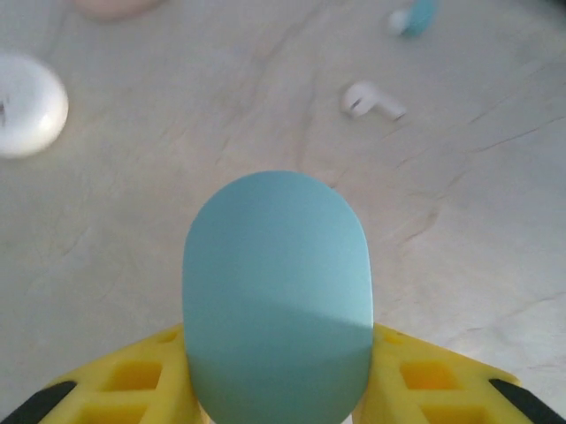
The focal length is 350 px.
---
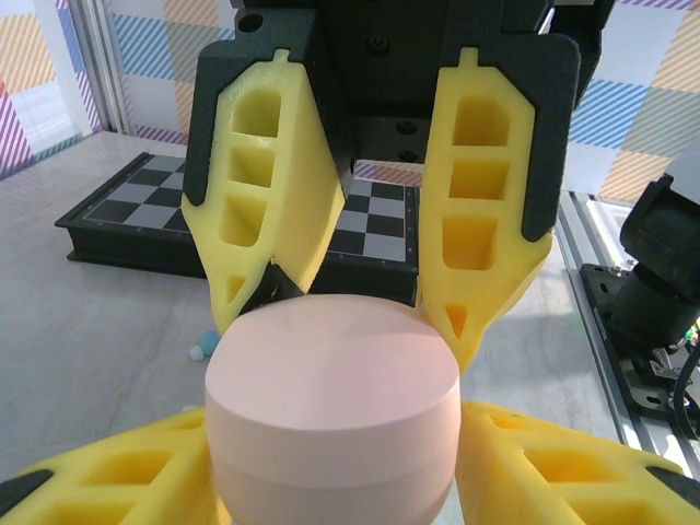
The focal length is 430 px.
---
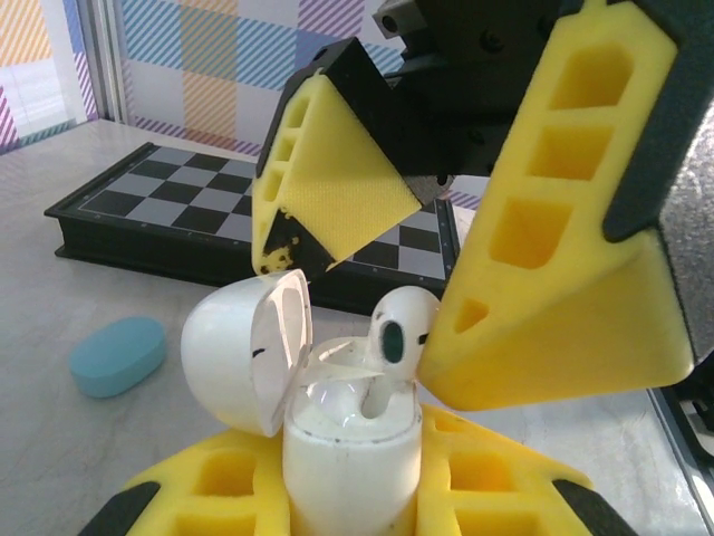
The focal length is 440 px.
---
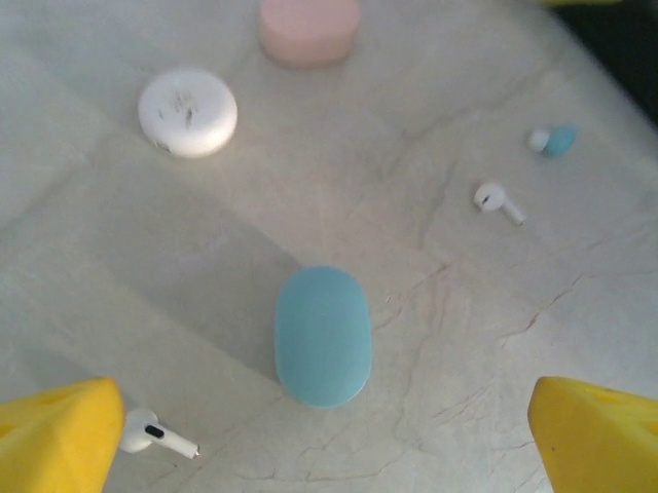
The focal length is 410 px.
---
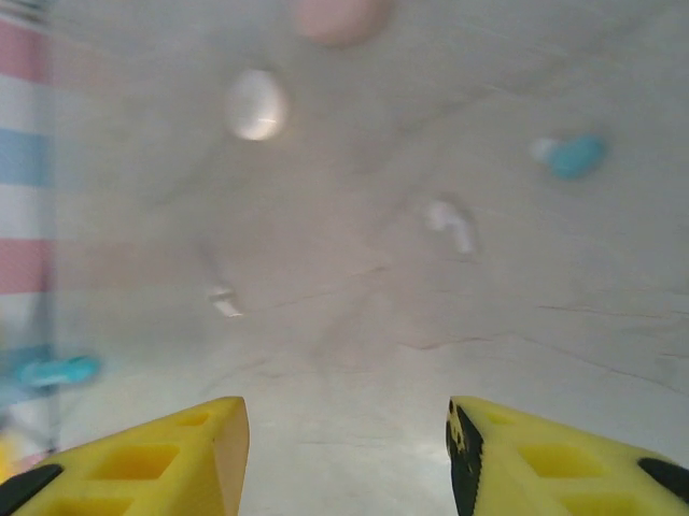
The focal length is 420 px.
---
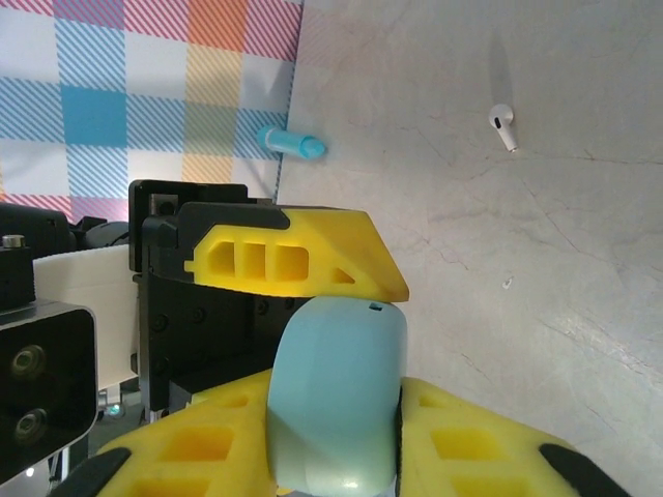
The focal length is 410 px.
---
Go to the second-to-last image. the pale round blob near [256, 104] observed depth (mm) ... 296
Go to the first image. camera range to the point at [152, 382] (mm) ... 68
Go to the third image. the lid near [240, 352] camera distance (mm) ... 58
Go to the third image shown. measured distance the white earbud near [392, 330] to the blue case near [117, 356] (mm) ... 259
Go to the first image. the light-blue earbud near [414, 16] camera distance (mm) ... 194
